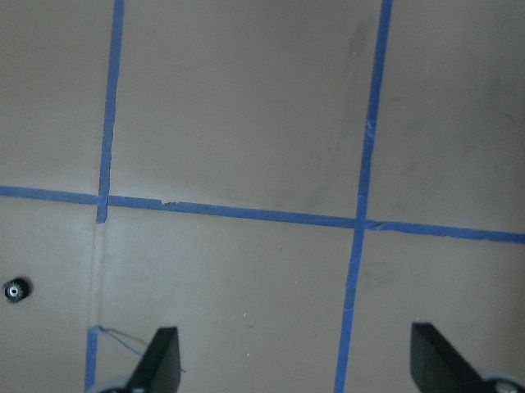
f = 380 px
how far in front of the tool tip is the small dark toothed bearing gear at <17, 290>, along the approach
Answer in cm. 19.7 cm
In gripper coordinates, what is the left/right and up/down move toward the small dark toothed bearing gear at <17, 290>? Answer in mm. left 248 mm, then down 54 mm
